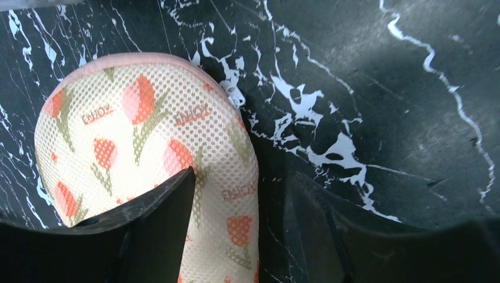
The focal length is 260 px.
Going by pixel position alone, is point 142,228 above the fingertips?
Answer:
no
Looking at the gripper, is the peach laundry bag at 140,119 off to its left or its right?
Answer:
left
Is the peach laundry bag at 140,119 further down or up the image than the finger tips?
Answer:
up
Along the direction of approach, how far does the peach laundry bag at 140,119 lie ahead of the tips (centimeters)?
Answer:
2.4 cm
